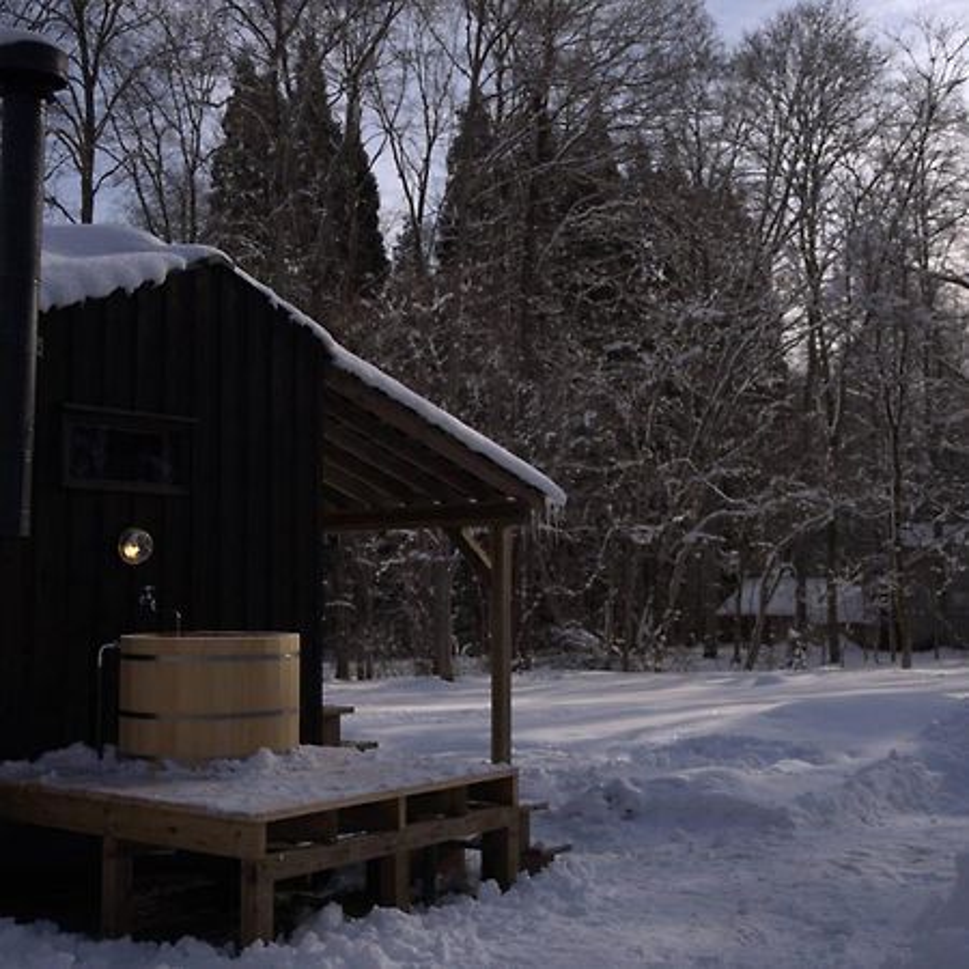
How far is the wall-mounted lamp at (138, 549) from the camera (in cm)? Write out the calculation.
Opposite edges: (135, 527), (135, 566)
Real size ≈ 22.0 cm
Size in pixels = 566 - 527 = 39 px
Focal length ≈ 1350 px
Distance from the camera = focal length × real size / size in pixels = 1350 × 22.0 / 39 = 761.5 cm
